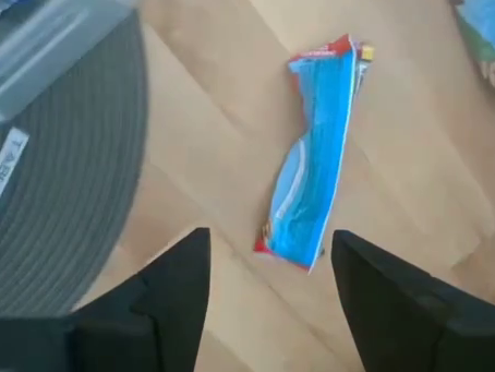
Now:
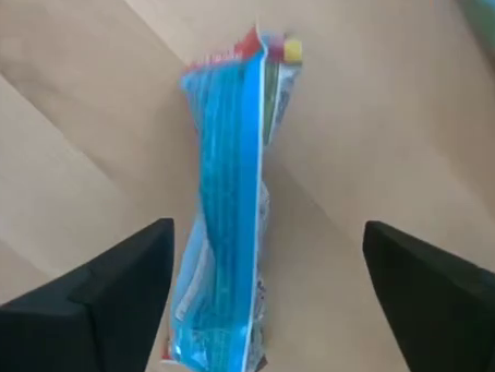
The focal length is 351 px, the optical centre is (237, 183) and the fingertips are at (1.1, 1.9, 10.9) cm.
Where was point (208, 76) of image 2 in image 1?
[316, 65]
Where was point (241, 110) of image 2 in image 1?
[338, 88]
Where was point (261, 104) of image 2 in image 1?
[351, 86]
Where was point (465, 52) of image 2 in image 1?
[459, 59]
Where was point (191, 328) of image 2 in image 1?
[288, 221]
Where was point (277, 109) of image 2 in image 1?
[357, 87]
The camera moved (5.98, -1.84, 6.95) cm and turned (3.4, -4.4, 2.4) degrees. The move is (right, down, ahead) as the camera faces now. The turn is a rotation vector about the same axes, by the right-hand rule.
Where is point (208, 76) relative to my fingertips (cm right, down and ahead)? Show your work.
Match in image 1: (316, 65)
Lens distortion: small
With the camera's turn undone = (316, 65) rotated by (-3.4, 4.4, -2.4) degrees = (338, 82)
Parallax in x = 338 - 208 = 130 px
Pixels from centre = 338 - 237 = 101 px
Depth = (focal length * move right - pixels from centre * move ahead) / parallax = (351 * 5.98 - 101 * 6.95) / 130 = (2098.98 - 701.95) / 130 = 1397.03 / 130 = 10.7 cm
Right of the camera = (x - centre x) * depth / focal length = (208 - 237) * 10.7 / 351 = -0.9 cm
Down from the camera = (y - centre y) * depth / focal length = (76 - 183) * 10.7 / 351 = -3.3 cm
Offset = (right, down, depth) - fingertips = (-0.9, -3.3, 10.7) - (1.1, 1.9, 10.9) = (-2.0, -5.2, -0.2) cm
Would the fingertips close on that exact spot? no
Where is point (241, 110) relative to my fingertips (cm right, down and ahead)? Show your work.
Match in image 1: (338, 88)
Lens distortion: small
With the camera's turn undone = (338, 88) rotated by (-3.4, 4.4, -2.4) degrees = (362, 103)
Parallax in x = 362 - 241 = 121 px
Pixels from centre = 362 - 237 = 125 px
Depth = (focal length * move right - pixels from centre * move ahead) / parallax = (351 * 5.98 - 125 * 6.95) / 121 = (2098.98 - 868.75) / 121 = 1230.23 / 121 = 10.2 cm
Right of the camera = (x - centre x) * depth / focal length = (241 - 237) * 10.2 / 351 = 0.1 cm
Down from the camera = (y - centre y) * depth / focal length = (110 - 183) * 10.2 / 351 = -2.1 cm
Offset = (right, down, depth) - fingertips = (0.1, -2.1, 10.2) - (1.1, 1.9, 10.9) = (-1.0, -4.0, -0.7) cm
Would the fingertips close on that exact spot? no
